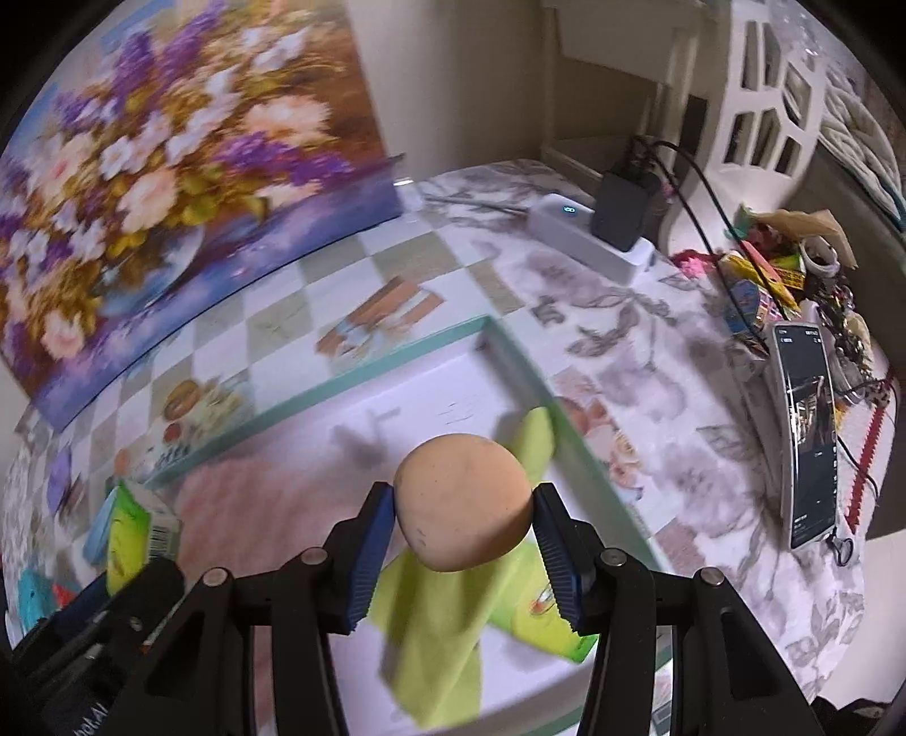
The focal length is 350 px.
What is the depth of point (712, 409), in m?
0.207
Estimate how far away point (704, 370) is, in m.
0.223
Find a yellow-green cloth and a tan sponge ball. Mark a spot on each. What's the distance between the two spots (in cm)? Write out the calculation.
Yellow-green cloth: pixel (448, 634), depth ~ 13.6 cm
Tan sponge ball: pixel (463, 504), depth ~ 10.8 cm
Offset in the image plane ~ 7.7 cm
Depth offset = 13.6 - 10.8 = 2.8 cm
Straight-line distance = sqrt(offset in the image plane**2 + depth offset**2) = sqrt(7.7**2 + 2.8**2) = 8.2 cm
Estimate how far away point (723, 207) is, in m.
0.271
